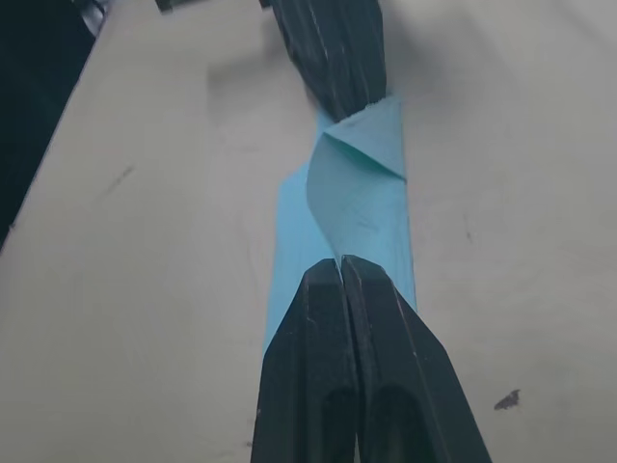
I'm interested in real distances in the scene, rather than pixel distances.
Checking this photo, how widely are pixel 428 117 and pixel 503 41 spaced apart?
57 millimetres

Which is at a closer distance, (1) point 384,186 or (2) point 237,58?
(1) point 384,186

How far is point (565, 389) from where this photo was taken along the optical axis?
0.090 metres

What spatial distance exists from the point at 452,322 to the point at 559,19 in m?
0.148

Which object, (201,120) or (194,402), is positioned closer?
(194,402)

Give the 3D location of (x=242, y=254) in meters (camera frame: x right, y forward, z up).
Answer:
(-0.022, 0.126, -0.008)

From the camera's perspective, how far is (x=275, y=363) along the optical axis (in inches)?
2.51

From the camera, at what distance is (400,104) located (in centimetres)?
14.8

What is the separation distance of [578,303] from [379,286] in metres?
0.064

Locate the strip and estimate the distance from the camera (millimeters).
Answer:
(362, 207), 123 millimeters

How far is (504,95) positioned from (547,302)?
8.4cm

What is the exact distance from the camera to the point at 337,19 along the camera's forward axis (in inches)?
5.06

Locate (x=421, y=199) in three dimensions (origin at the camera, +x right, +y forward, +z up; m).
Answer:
(0.037, 0.124, 0.010)

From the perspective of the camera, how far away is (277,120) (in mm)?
158

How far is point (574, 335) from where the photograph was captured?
0.316 feet

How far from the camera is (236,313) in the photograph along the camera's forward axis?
115mm

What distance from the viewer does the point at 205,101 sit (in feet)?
0.566

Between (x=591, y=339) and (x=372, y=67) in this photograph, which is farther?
(x=372, y=67)
